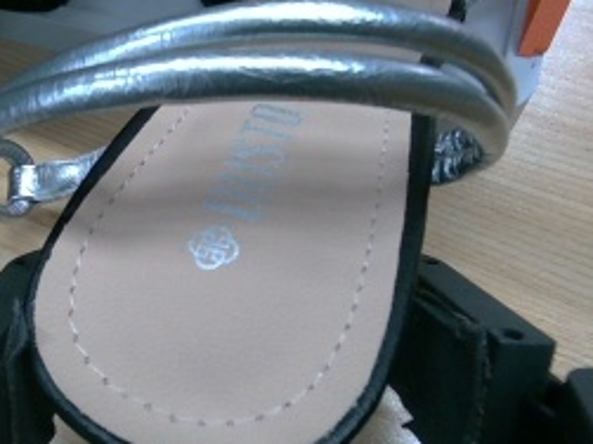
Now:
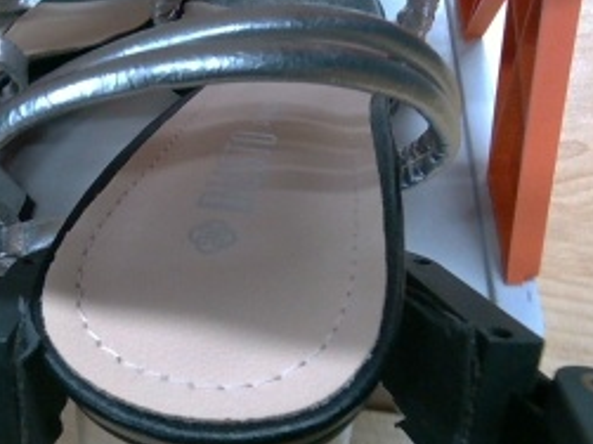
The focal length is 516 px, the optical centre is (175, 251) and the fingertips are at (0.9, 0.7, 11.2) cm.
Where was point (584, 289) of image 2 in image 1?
[582, 88]
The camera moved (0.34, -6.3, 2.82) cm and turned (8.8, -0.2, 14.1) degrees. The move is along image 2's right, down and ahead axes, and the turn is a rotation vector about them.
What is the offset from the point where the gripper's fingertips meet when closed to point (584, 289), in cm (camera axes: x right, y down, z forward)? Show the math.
Match in image 1: (582, 88)
Lens distortion: small
Without the rotation = (582, 88) rotated by (-8.8, 0.2, -14.1) degrees = (525, 82)
Parallax in y = 82 - 289 = -207 px
Pixels from centre = 82 - 251 = -169 px
Depth = (focal length * move down - pixels from centre * move ahead) / parallax = (516 * (-6.3) - (-169) * 2.82) / (-207) = (-3250.8 - (-476.58)) / (-207) = -2774.22 / (-207) = 13.4 cm
Right of the camera ≈ 10.8 cm
Down from the camera ≈ 1.0 cm
Offset = (right, down, depth) - fingertips = (10.8, 1.0, 13.4) - (0.9, 0.7, 11.2) = (9.9, 0.3, 2.2) cm
Between the fingers? no
